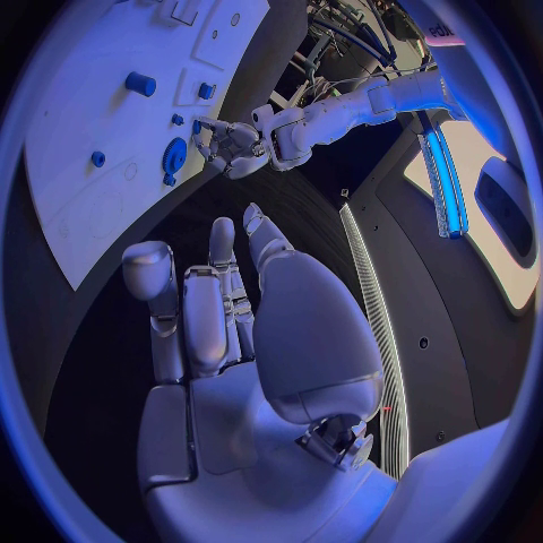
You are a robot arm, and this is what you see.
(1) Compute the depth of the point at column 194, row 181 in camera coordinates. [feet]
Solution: ~1.3 ft
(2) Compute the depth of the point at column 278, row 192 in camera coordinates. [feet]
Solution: ~5.3 ft
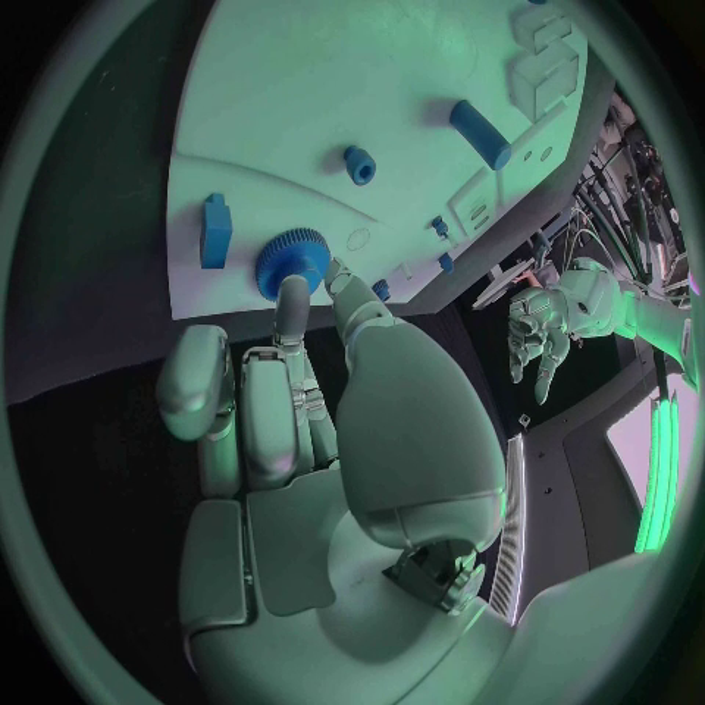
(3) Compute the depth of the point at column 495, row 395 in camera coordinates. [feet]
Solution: ~6.8 ft
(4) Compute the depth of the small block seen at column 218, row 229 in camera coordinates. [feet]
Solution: ~0.2 ft
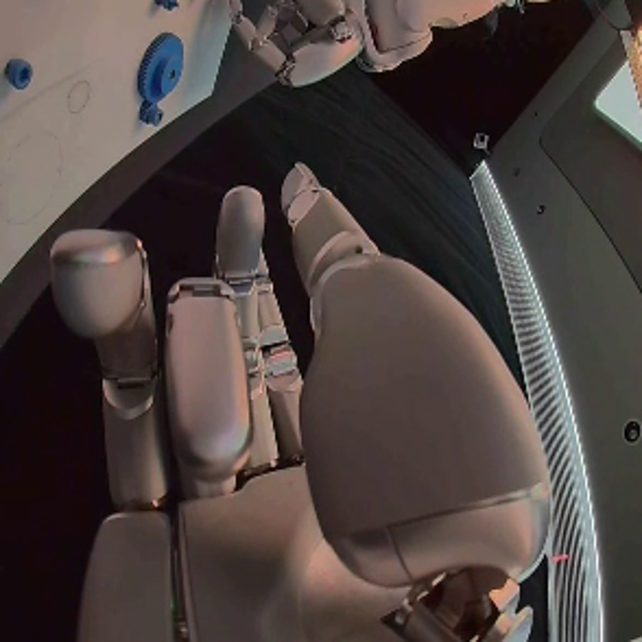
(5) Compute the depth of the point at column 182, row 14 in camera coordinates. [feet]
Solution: ~0.7 ft
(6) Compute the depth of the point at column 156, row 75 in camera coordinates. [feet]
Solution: ~0.7 ft
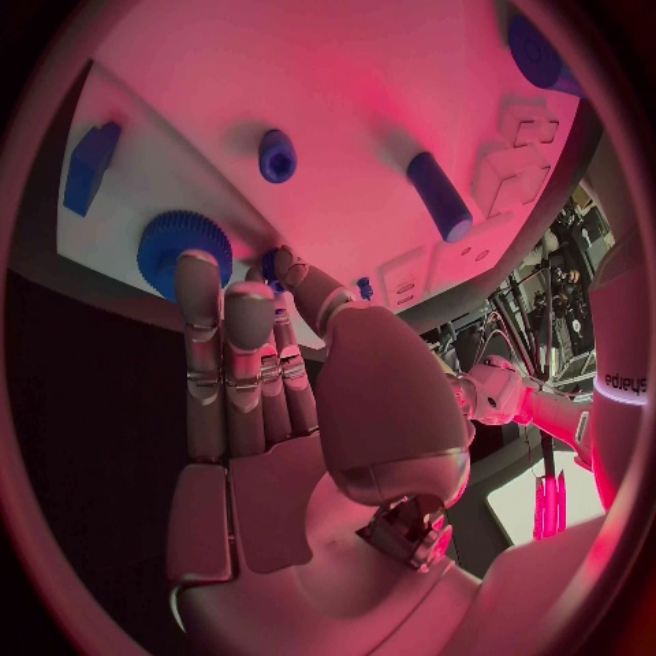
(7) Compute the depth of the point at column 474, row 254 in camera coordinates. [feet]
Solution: ~0.6 ft
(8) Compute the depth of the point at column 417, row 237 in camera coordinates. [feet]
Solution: ~0.5 ft
